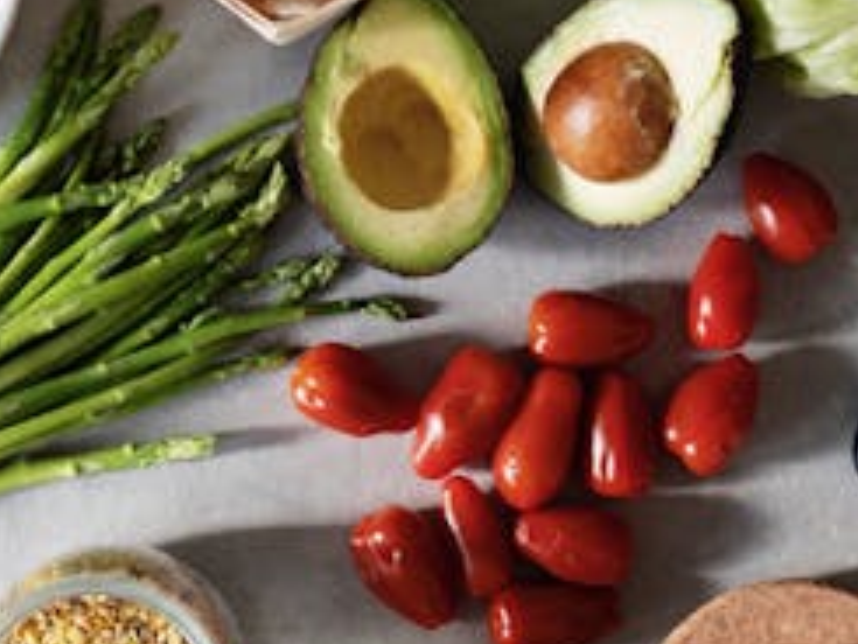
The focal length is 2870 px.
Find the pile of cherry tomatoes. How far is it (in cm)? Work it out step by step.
Pixel: (558, 435)
Edge pixels: (369, 589), (831, 211)
Size in the image = √((831 − 369)² + (589 − 211)²) = 597 px
True size ≈ 17.0 cm
Depth = focal length × true size ÷ size in the image = 2870 × 17.0 ÷ 597 = 81.7 cm
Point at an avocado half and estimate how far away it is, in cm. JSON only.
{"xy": [404, 131], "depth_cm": 80.6}
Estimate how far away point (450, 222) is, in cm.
78.5
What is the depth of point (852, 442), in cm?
84.2
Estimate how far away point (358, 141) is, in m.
0.796
